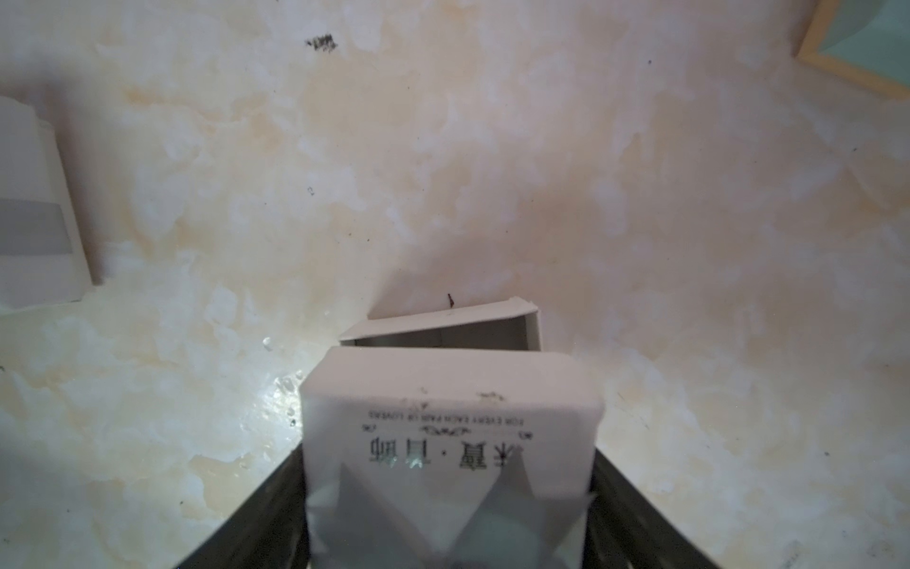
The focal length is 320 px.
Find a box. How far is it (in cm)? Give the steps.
Position in the image: (450, 427)
Endpoints: (304, 433), (596, 433)
Span in the image = 596 - 304 = 292 px
Physical span ≈ 7.3 cm
Distance = focal length · physical span / span in the image = 320 · 7.3 / 292 = 8.0 cm
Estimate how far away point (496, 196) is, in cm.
14.1
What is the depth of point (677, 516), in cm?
15.0
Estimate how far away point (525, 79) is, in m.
0.138
